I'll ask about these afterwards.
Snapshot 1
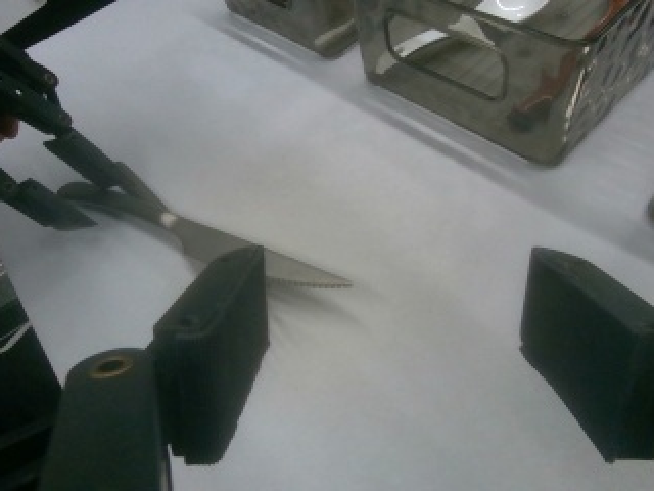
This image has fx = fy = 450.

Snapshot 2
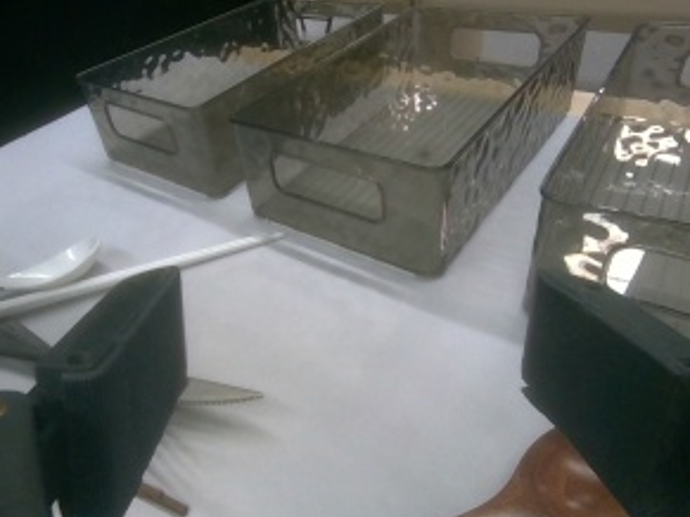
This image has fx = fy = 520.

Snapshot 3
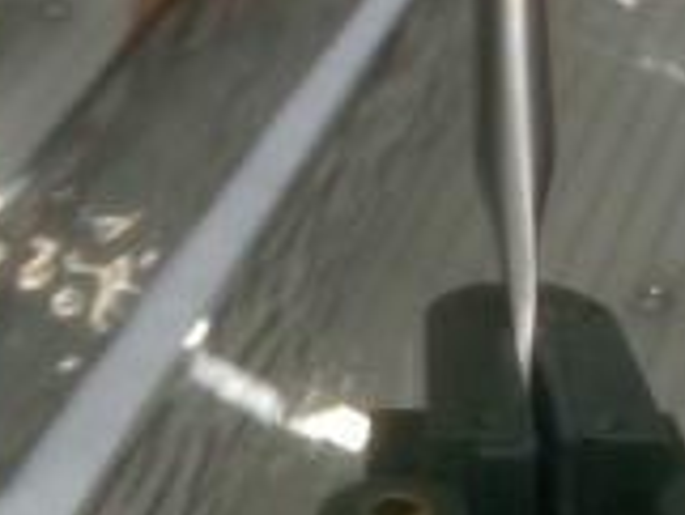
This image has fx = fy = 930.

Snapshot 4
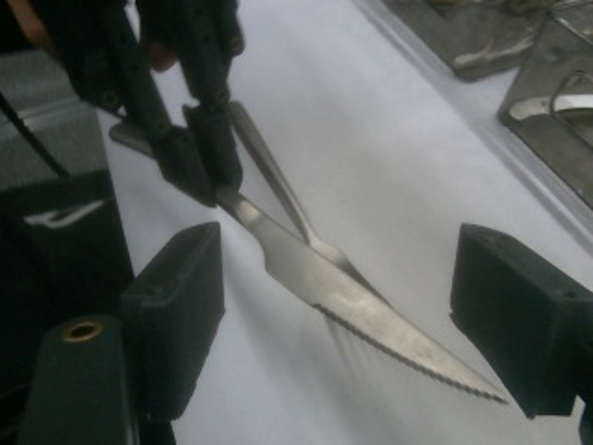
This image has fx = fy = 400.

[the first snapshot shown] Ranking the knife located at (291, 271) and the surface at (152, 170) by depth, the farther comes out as the surface at (152, 170).
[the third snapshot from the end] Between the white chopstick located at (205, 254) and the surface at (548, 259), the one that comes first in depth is the surface at (548, 259).
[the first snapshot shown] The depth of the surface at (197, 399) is seven centimetres.
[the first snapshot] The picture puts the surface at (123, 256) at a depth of twenty-seven centimetres.
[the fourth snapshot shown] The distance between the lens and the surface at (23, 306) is twenty-four centimetres.
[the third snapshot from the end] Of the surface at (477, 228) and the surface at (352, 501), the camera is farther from the surface at (477, 228).
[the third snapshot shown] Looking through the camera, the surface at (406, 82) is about twenty-one centimetres away.
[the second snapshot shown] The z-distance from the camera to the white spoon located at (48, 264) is thirty-four centimetres.
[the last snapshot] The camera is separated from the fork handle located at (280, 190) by twenty-five centimetres.
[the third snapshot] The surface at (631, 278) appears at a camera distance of twenty-five centimetres.
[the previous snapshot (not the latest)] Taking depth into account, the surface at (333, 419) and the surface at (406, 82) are eight centimetres apart.
